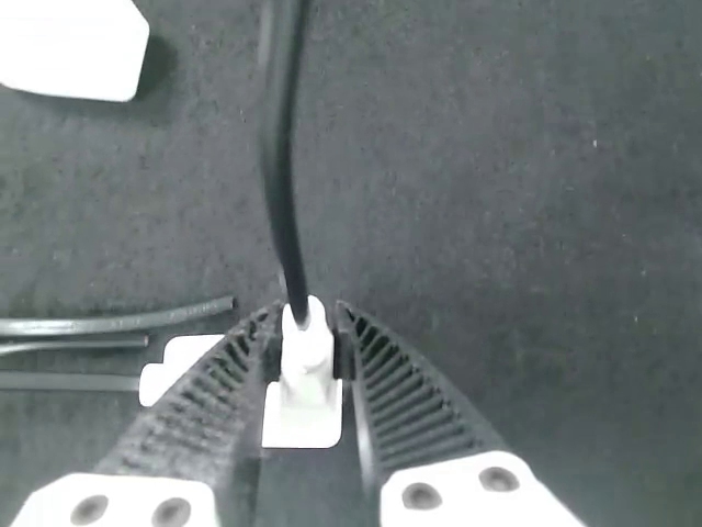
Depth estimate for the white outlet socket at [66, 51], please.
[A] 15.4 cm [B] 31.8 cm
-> A
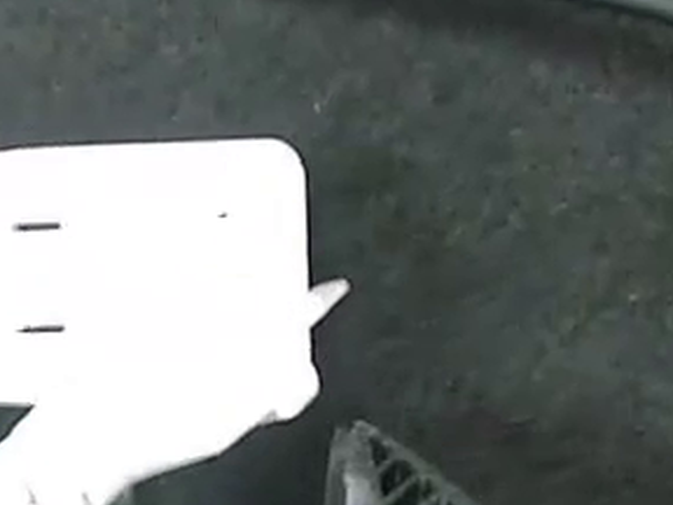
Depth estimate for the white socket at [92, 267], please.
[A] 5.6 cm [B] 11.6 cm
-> B
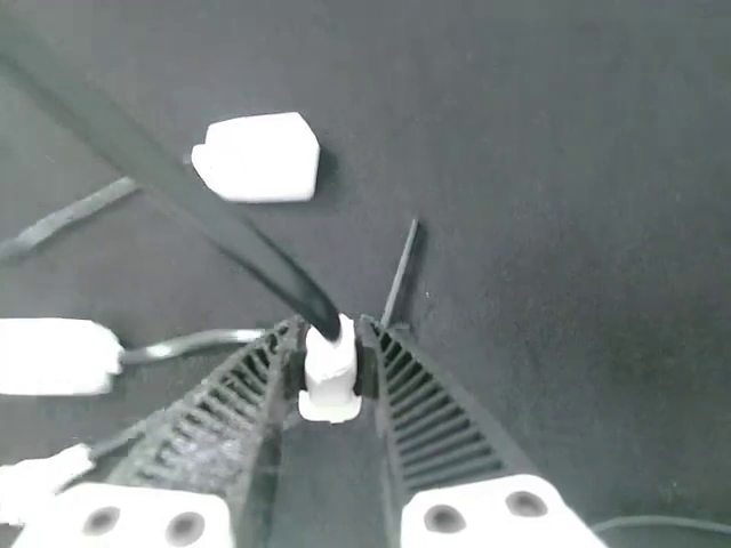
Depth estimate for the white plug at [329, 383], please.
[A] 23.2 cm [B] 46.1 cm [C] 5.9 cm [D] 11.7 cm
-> D
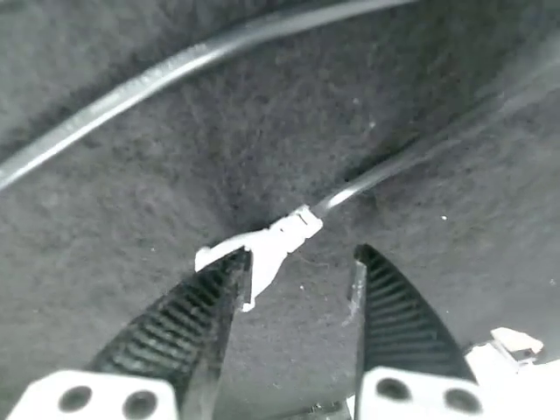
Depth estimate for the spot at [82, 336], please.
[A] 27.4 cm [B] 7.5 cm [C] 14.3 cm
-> C
